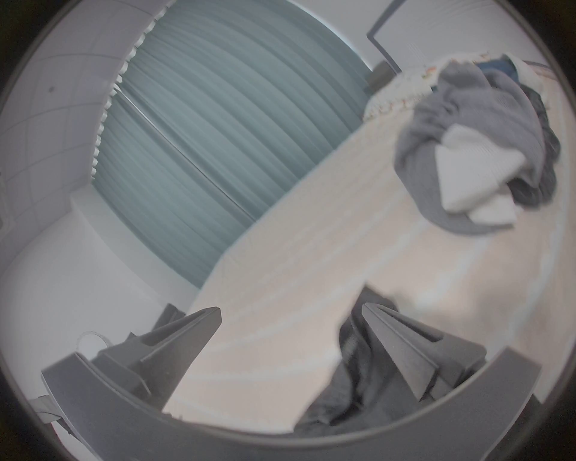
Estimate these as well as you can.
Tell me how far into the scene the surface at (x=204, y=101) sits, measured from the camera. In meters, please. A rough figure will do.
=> That's 1.00 meters.
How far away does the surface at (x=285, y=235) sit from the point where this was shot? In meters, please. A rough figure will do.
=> Roughly 0.52 meters from the viewpoint.
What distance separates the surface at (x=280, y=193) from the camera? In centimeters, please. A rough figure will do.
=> Estimated at 140 centimeters.
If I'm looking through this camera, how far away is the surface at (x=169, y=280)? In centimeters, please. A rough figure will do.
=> It's about 184 centimeters away.
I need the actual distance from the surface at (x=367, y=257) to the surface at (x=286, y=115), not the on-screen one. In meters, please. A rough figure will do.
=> I'd say 1.32 meters.
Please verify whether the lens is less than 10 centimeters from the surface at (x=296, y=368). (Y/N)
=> N
